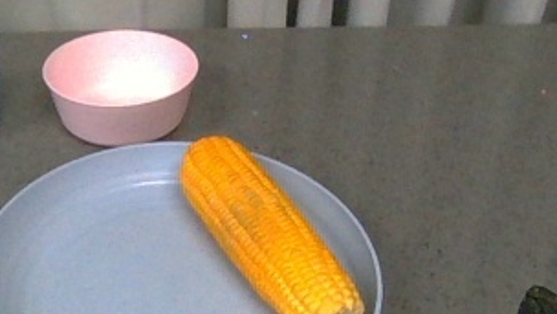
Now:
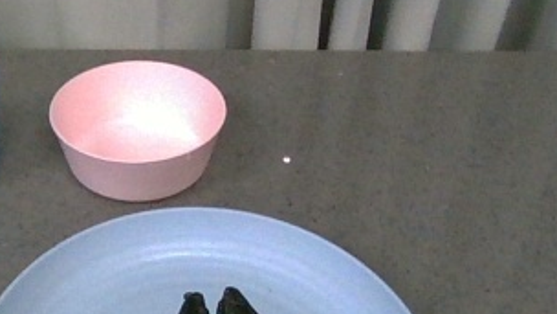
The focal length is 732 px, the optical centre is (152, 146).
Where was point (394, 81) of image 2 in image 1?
[355, 51]
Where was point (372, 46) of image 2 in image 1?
[337, 23]
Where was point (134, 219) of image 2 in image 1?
[117, 152]
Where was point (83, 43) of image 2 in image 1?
[74, 25]
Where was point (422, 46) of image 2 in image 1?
[381, 22]
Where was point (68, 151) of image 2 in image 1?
[59, 101]
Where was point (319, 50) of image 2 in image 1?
[288, 27]
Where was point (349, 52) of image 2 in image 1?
[314, 28]
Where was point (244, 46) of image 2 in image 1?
[220, 25]
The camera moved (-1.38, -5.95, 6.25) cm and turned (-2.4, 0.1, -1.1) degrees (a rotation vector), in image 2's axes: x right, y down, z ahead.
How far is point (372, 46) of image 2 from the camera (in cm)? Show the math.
Match in image 1: (337, 23)
Lens distortion: small
With the camera's turn undone = (337, 23) rotated by (2.4, -0.1, 1.1) degrees = (340, -5)
Shift in y = -5 - 46 = -51 px
Pixels from centre = -5 - 146 = -151 px
Depth = (focal length × move down - pixels from centre × move ahead) / shift = (732 × (-5.95) - (-151) × 6.25) / (-51) = (-4355.4 - (-943.75)) / (-51) = -3411.65 / (-51) = 66.9 cm
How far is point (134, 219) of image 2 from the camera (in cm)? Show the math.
Match in image 1: (117, 152)
Lens distortion: small
With the camera's turn undone = (117, 152) rotated by (2.4, -0.1, 1.1) degrees = (116, 121)
Shift in y = 121 - 219 = -98 px
Pixels from centre = 121 - 146 = -25 px
Depth = (focal length × move down - pixels from centre × move ahead) / shift = (732 × (-5.95) - (-25) × 6.25) / (-98) = (-4355.4 - (-156.25)) / (-98) = -4199.15 / (-98) = 42.8 cm
